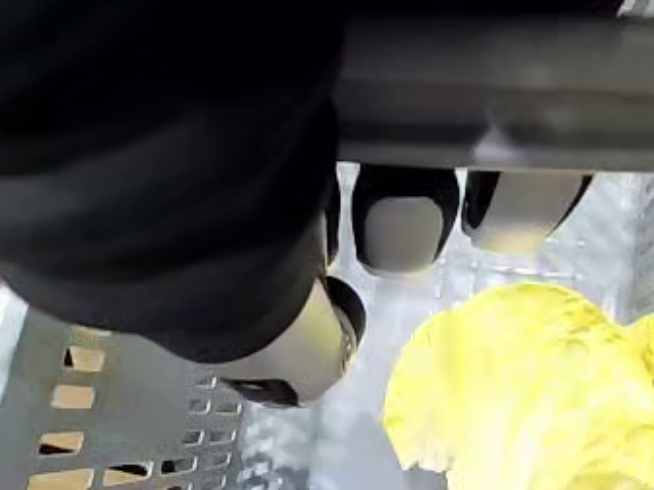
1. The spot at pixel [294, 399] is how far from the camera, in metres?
approximately 0.108 metres
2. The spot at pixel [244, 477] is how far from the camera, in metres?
approximately 0.342 metres
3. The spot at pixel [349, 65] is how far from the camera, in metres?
approximately 0.063 metres
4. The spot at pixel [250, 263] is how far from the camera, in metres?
approximately 0.065 metres
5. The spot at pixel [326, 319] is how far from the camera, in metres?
approximately 0.092 metres
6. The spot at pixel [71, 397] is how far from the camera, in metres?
approximately 0.249 metres
